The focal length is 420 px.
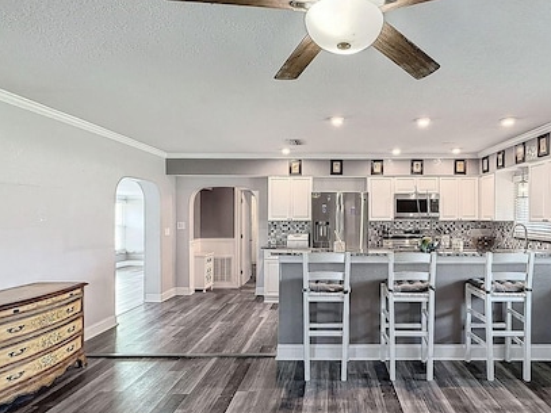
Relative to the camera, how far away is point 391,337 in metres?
3.57

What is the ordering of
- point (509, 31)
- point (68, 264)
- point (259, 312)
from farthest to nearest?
point (259, 312), point (68, 264), point (509, 31)

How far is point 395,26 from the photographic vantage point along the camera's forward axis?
2191mm

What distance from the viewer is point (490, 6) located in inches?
75.9

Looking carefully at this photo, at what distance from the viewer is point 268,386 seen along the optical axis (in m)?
3.54

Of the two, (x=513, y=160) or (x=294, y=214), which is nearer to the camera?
(x=513, y=160)

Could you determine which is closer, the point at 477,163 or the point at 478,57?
the point at 478,57

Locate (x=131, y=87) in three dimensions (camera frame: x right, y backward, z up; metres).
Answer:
(-1.11, -3.55, 0.94)

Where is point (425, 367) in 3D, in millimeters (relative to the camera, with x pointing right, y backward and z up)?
(1427, -3772, -1528)

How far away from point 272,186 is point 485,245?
364 cm

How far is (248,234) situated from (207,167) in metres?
2.44

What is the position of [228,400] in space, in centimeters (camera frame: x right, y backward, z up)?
(-35, -332, -151)

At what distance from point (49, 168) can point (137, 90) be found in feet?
4.93

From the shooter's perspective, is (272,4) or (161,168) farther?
(161,168)

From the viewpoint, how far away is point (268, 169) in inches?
279

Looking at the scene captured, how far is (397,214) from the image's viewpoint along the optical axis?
6679 mm

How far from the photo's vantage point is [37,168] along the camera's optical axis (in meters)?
4.32

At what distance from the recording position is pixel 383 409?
9.82 ft

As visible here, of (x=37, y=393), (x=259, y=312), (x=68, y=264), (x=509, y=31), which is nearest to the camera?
(x=509, y=31)

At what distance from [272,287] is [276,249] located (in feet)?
2.24

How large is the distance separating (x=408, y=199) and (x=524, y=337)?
3520 mm

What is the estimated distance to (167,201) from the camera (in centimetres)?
730

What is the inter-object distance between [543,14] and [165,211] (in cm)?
621
